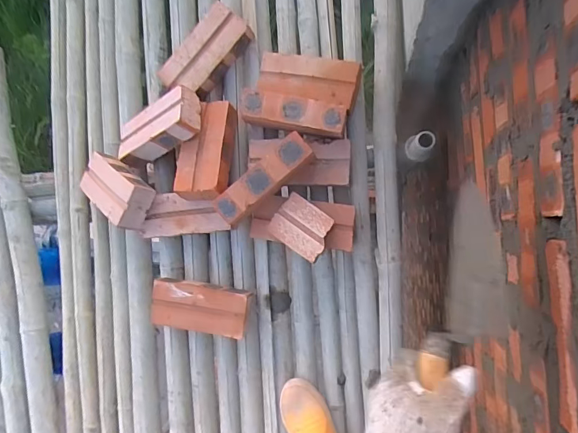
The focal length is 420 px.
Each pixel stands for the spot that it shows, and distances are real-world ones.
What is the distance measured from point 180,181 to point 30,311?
0.541m

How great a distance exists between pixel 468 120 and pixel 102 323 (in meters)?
0.894

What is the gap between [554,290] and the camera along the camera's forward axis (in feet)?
1.492

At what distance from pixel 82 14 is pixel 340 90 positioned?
63.4 centimetres

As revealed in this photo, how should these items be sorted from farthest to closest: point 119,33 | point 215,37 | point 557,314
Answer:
point 119,33 > point 215,37 > point 557,314

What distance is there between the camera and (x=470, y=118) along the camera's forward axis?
75.0 centimetres

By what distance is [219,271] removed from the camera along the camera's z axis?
3.024 ft

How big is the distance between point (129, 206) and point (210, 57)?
1.117 ft

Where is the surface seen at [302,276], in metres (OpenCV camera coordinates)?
(0.028, 0.127, 0.890)

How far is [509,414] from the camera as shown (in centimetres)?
61.0

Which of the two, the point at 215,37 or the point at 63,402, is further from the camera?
the point at 63,402

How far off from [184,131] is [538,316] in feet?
2.095

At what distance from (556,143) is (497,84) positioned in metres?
0.211

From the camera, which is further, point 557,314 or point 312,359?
point 312,359

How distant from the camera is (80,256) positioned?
0.962m

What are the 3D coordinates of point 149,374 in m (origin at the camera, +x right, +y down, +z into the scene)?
(-0.319, 0.361, 0.958)

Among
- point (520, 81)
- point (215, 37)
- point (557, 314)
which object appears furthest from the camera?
point (215, 37)

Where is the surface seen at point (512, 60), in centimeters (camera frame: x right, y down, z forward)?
(28.8, -20.2, 54.8)

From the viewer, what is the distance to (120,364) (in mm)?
962

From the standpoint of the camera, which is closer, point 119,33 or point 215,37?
point 215,37

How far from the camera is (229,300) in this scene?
2.803 ft

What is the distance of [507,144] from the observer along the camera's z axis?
573 millimetres

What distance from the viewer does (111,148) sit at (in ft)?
3.133
